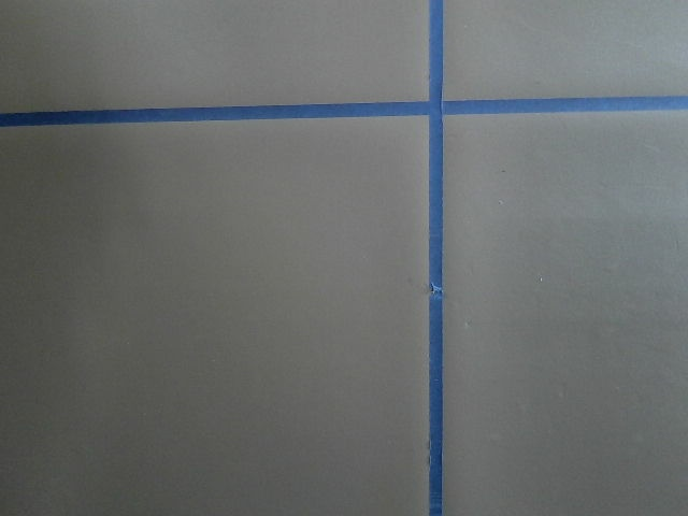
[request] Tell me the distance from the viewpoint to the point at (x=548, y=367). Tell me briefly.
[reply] The point at (x=548, y=367) sits 37.2 cm from the camera.
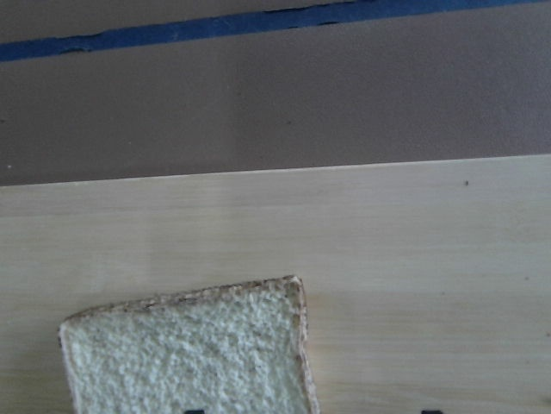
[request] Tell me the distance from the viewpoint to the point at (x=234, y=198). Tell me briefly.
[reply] The point at (x=234, y=198) sits 18.7 cm from the camera.
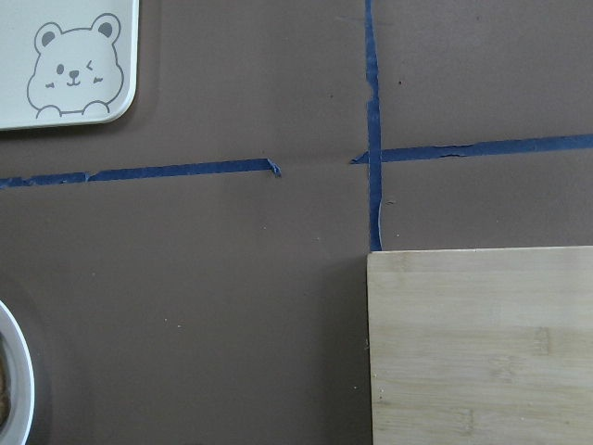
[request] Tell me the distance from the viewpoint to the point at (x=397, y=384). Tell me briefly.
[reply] The point at (x=397, y=384) sits 30.7 cm from the camera.
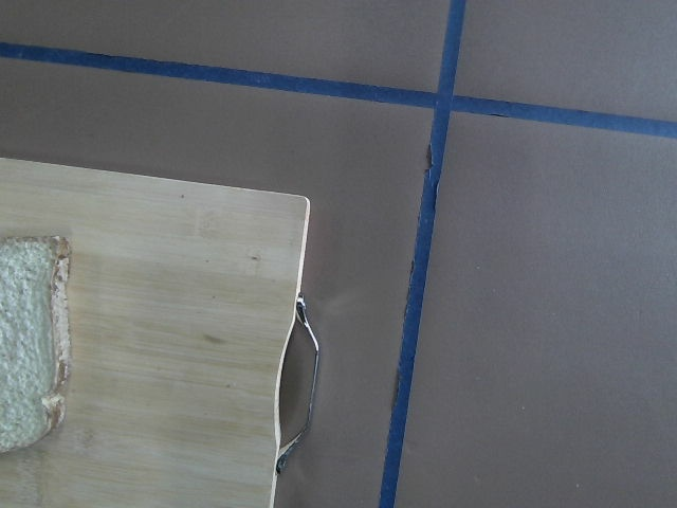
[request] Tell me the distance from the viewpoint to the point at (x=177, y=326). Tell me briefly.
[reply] The point at (x=177, y=326) sits 31.4 cm from the camera.
